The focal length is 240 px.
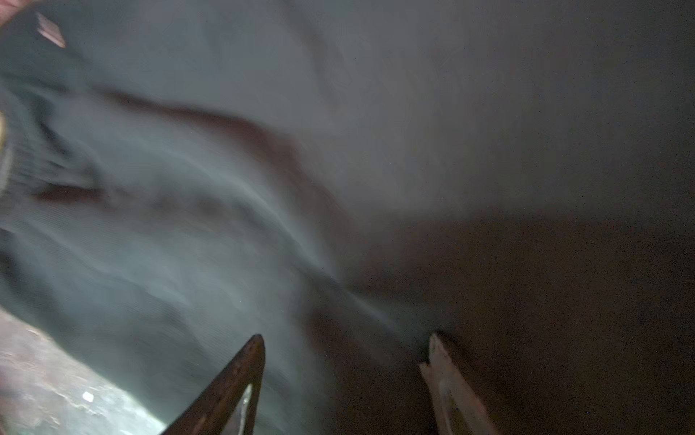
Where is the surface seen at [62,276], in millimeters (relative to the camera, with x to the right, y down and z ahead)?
(-166, 36, 144)

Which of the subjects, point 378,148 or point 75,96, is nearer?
point 378,148

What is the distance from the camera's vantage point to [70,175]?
0.159 metres

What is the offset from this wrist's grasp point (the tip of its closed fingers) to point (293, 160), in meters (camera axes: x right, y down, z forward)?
(-0.023, -0.073, 0.023)

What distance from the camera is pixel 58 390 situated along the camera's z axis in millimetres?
235

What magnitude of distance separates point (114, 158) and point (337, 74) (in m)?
0.148

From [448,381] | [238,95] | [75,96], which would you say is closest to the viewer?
[448,381]

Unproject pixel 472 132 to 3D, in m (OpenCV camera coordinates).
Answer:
(0.054, -0.030, 0.102)

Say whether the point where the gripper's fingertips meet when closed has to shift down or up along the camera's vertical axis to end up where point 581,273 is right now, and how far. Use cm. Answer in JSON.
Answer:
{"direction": "up", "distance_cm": 2.9}

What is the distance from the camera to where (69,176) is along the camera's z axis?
159 millimetres

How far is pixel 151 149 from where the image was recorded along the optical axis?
14.1 cm

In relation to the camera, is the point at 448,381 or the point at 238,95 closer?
the point at 448,381

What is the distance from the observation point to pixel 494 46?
99 millimetres

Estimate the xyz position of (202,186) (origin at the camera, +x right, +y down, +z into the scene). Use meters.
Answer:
(-0.075, -0.012, 0.130)

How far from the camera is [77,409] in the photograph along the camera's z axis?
220mm

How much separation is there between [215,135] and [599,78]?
0.534 feet

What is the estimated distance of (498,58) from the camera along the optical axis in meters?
0.099

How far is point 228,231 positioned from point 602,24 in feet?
0.565

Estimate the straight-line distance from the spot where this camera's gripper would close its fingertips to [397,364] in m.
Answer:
0.031

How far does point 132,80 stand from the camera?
0.509 feet

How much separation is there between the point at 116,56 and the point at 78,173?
7.5 centimetres

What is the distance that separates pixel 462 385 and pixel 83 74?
26.4cm

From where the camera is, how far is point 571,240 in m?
0.091

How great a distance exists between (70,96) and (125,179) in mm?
75

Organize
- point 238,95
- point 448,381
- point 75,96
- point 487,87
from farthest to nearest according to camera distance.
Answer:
point 75,96
point 238,95
point 487,87
point 448,381

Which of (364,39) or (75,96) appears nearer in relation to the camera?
(364,39)

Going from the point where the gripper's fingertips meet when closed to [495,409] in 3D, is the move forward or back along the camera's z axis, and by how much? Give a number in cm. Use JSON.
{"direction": "back", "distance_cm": 3.4}
